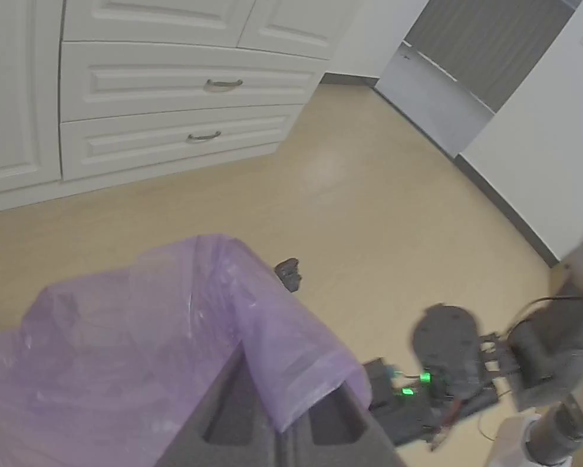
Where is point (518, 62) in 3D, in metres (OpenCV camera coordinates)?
(4.158, -2.848, 4.152)

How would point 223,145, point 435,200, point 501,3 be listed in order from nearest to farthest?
point 223,145 → point 435,200 → point 501,3

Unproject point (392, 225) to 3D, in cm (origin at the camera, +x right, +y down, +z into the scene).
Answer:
(43.6, -2.6, 129.5)

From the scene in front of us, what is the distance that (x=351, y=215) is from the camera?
1.21 metres

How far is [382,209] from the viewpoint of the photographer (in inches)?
52.51

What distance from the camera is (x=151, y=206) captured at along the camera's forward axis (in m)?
0.82

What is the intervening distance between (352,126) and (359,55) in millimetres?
695

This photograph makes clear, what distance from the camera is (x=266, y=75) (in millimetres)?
784

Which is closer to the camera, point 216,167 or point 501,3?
point 216,167

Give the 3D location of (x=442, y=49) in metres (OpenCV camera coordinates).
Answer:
(3.040, -3.476, 4.923)

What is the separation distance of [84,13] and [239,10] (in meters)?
0.33

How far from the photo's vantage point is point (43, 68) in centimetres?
39.1

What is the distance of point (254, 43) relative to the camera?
0.66m

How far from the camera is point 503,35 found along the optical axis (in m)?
4.11

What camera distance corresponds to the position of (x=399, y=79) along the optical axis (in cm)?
306.1

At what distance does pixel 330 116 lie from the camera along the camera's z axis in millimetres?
1665

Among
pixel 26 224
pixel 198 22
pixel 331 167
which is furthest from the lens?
pixel 331 167

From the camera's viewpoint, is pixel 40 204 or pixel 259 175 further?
pixel 259 175

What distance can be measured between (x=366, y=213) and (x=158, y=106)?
2.998 feet

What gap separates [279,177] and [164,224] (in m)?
0.49

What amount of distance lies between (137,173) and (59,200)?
232 mm

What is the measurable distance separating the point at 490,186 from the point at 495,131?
0.41 m

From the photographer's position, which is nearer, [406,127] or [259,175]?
[259,175]
